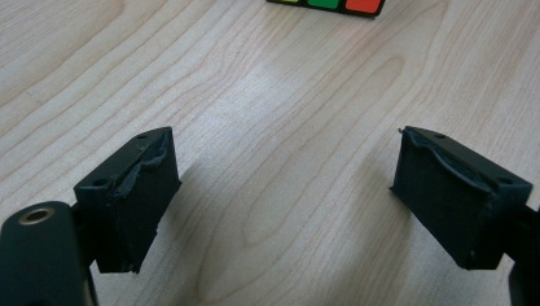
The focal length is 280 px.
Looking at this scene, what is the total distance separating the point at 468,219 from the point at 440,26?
0.364 feet

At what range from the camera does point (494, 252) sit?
2.62 inches

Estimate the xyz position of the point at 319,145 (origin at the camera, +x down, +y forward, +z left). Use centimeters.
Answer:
(-0.3, 10.9, -1.9)

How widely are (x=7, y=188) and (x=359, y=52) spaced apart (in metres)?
0.15

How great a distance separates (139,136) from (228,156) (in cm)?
3.4

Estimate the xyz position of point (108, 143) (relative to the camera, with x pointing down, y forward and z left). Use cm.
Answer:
(-0.4, 10.8, 6.3)

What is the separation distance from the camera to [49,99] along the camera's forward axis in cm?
11.6

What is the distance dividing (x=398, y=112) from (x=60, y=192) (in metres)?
0.13

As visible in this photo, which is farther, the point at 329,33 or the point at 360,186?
the point at 329,33

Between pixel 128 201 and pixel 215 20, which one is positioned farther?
pixel 215 20

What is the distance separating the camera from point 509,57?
0.426 feet

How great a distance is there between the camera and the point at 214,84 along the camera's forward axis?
0.394 feet

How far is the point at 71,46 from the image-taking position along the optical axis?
0.13 meters

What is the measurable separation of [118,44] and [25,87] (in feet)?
0.14

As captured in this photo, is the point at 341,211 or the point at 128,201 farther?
the point at 341,211

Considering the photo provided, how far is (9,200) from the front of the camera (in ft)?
0.32

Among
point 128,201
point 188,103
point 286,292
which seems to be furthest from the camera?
point 188,103

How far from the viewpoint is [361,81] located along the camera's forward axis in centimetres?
12.2

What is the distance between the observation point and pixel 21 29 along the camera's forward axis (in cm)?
13.1

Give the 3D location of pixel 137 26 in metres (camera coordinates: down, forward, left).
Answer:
(-0.061, 0.134, 0.064)

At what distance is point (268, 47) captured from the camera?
0.13 meters

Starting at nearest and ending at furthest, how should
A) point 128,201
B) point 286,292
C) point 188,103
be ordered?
1. point 128,201
2. point 286,292
3. point 188,103

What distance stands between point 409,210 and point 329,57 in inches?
2.88
